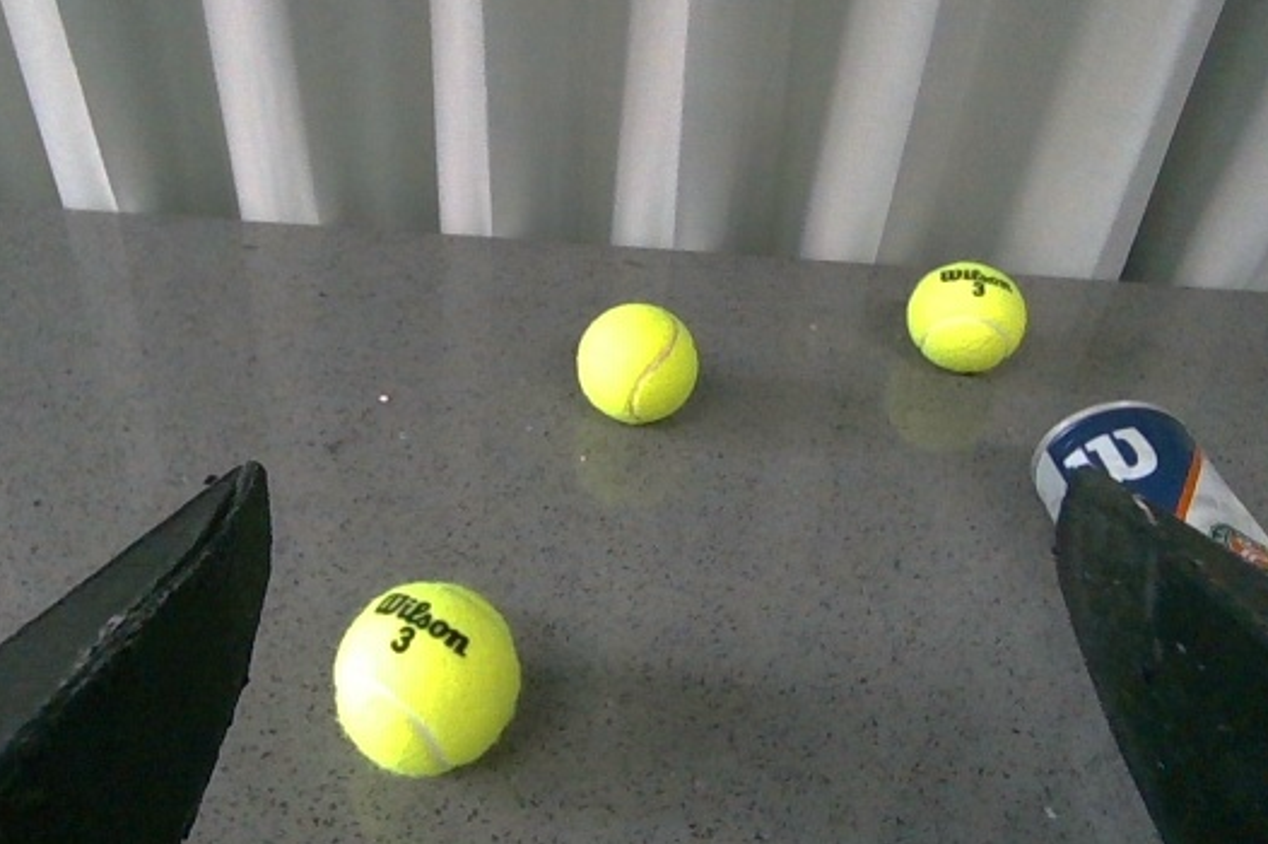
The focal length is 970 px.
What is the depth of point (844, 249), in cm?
72.3
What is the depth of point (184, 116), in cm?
73.4
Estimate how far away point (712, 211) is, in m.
0.715
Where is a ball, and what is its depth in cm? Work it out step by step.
Location: (425, 681)
Edge pixels: (427, 582), (427, 775)
Apparent span = 775 - 582 = 193 px
True span ≈ 6.5 cm
Depth = focal length * true span / apparent span = 970 * 6.5 / 193 = 32.7 cm
